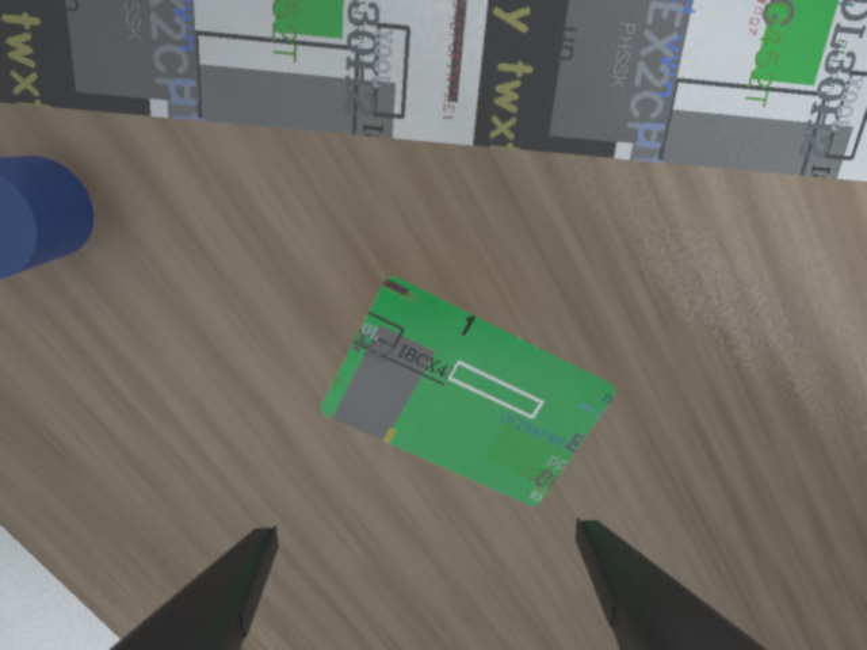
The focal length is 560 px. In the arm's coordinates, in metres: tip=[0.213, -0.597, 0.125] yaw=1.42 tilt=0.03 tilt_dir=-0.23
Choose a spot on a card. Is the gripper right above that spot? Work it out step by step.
Card: at (465, 393)
Where the gripper would land: (425, 416)
Error right in the picture ≈ 0.013 m
Error up in the picture ≈ 0.008 m
Picture right, in the arm's axes = (cos(yaw), sin(yaw)) = (cos(1.42), sin(1.42)) = (0.150, 0.989)
Picture up, in the arm's axes = (-sin(yaw), cos(yaw)) = (-0.989, 0.150)
Move = error right · picture right + error up · picture up = 0.013 · (0.150, 0.989) + 0.008 · (-0.989, 0.150) = (-0.006, 0.014) m
Target = tip + move = (0.213, -0.597) + (-0.006, 0.014) = (0.207, -0.583) m
Length of the move = √((-0.006)² + 0.014²) = 0.015 m
Lined up (within 0.02 m)? 0.015 < 0.02, so yes
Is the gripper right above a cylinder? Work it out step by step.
Cylinder: at (39, 213)
Where the gripper would land: (425, 416)
Error right in the picture ≈ -0.097 m
Error up in the picture ≈ 0.072 m
Picture right, in the arm's axes = (cos(yaw), sin(yaw)) = (cos(1.42), sin(1.42)) = (0.150, 0.989)
Picture up, in the arm's axes = (-sin(yaw), cos(yaw)) = (-0.989, 0.150)
Move = error right · picture right + error up · picture up = -0.097 · (0.150, 0.989) + 0.072 · (-0.989, 0.150) = (-0.086, -0.085) m
Target = tip + move = (0.213, -0.597) + (-0.086, -0.085) = (0.127, -0.682) m
Length of the move = √((-0.086)² + (-0.085)²) = 0.121 m
Lined up (within 0.02 m)? 0.121 ≥ 0.02, so no
